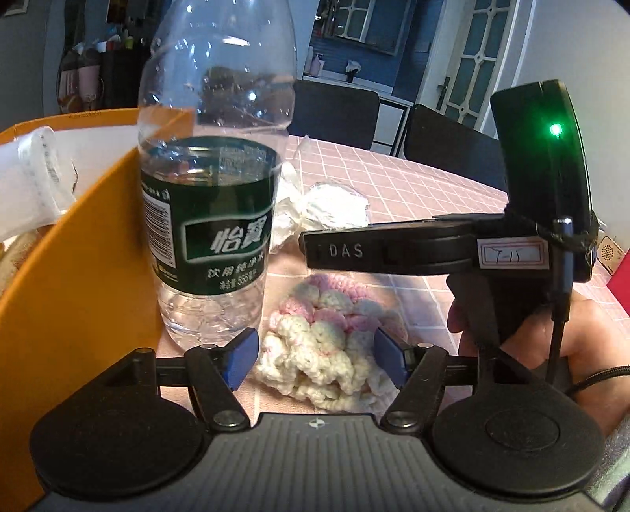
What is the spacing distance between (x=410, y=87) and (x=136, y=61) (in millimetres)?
2588

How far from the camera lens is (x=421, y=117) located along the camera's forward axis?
65.8 centimetres

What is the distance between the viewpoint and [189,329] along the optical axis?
15.2 cm

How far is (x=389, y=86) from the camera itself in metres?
2.016

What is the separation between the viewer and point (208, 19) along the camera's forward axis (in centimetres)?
7.0

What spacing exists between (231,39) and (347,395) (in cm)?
17.4

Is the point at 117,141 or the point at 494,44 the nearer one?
the point at 117,141

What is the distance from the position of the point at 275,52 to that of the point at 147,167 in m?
0.064

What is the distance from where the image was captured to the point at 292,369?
151 millimetres

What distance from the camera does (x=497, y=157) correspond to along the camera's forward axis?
2.169 ft

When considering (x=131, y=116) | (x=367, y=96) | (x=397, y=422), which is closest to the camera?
(x=397, y=422)

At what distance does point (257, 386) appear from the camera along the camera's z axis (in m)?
0.167

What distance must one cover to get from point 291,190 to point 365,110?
49.0 centimetres

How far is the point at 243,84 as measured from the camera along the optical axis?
8.5 cm

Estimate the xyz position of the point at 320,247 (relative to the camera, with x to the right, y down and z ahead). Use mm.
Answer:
(1, -7, 147)

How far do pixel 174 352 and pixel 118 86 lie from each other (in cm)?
296.2

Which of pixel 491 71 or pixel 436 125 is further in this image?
pixel 491 71

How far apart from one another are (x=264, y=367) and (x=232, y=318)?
0.032m

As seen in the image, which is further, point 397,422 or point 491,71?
point 491,71

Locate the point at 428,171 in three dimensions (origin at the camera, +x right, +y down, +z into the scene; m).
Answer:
(0.240, -0.197, 0.586)

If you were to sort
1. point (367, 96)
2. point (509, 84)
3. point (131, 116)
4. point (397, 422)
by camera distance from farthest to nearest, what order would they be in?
point (509, 84)
point (367, 96)
point (131, 116)
point (397, 422)

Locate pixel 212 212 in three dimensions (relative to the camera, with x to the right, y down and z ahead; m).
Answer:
(-0.041, -0.019, 0.108)

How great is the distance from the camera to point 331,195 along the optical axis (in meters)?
0.258
